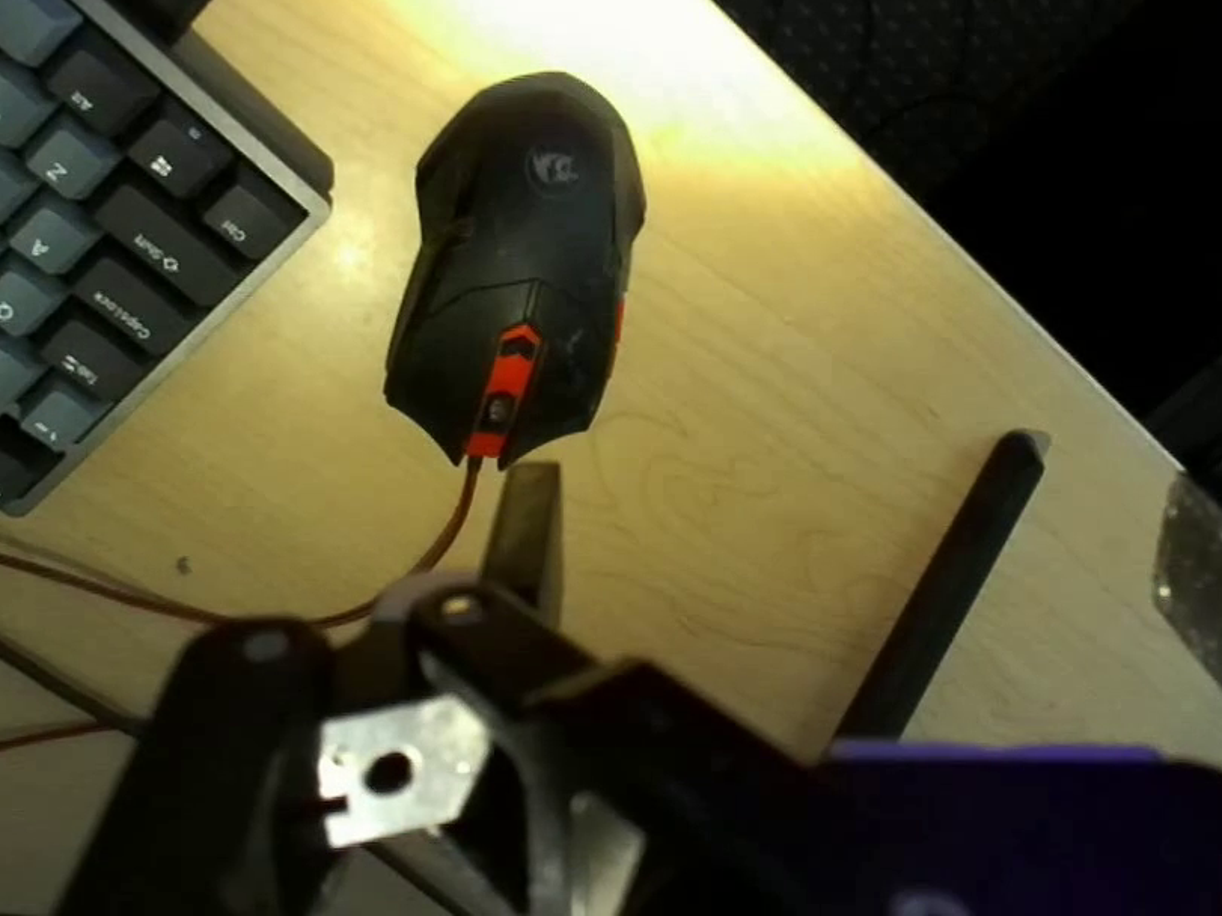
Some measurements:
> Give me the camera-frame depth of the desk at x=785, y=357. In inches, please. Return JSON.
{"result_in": 15.3}
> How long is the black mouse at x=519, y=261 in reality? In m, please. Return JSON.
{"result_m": 0.118}
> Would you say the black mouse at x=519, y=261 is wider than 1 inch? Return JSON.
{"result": true}
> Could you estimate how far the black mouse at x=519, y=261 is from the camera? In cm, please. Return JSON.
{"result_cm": 31.0}
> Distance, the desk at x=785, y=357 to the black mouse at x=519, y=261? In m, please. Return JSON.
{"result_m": 0.117}
